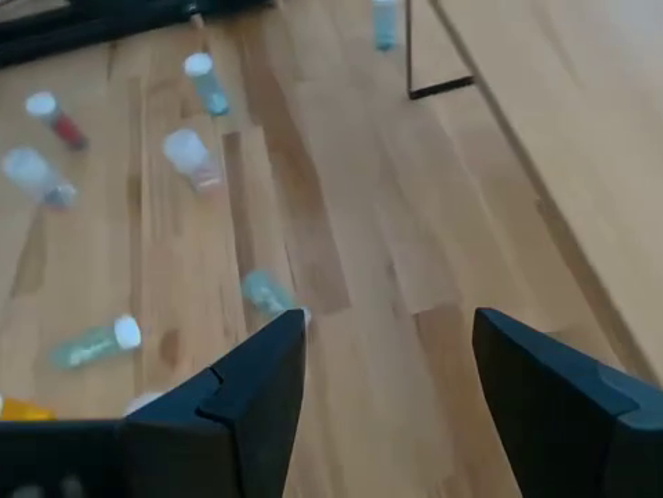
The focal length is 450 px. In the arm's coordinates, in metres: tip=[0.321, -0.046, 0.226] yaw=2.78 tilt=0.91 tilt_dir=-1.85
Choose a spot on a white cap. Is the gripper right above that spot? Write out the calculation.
White cap: at (129, 338)
Spot straight below the gripper: (409, 454)
Offset right in the picture ≈ -0.217 m
Offset up in the picture ≈ 0.086 m
Picture right, in the arm's axes = (cos(yaw), sin(yaw)) = (cos(2.78), sin(2.78)) = (-0.935, 0.354)
Picture up, in the arm's axes = (-sin(yaw), cos(yaw)) = (-0.354, -0.935)
Move = offset right × picture right + offset up × picture up = -0.217 × (-0.935, 0.354) + 0.086 × (-0.354, -0.935) = (0.172, -0.157) m
Goal = tip + move = (0.321, -0.046) + (0.172, -0.157) = (0.493, -0.203) m
Length of the move = √(0.172² + (-0.157)²) = 0.233 m
Lined up (within 0.02 m)? 0.233 ≥ 0.02, so no
